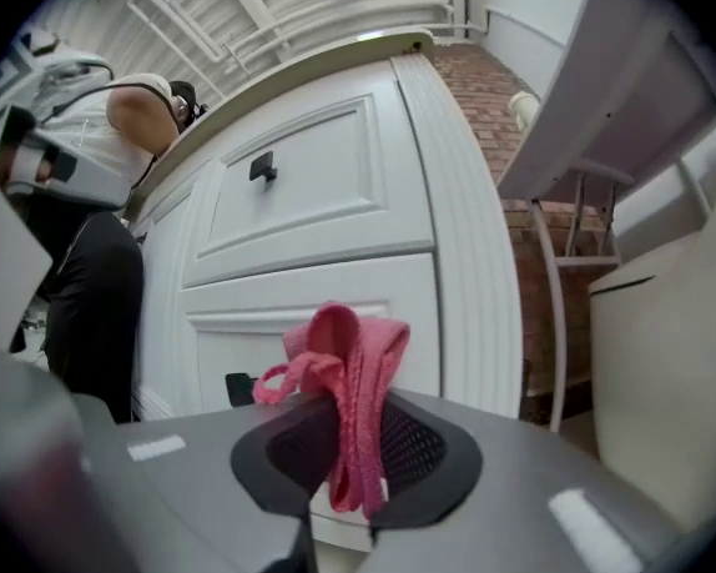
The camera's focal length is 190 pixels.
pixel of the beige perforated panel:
not found
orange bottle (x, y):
no orange bottle visible
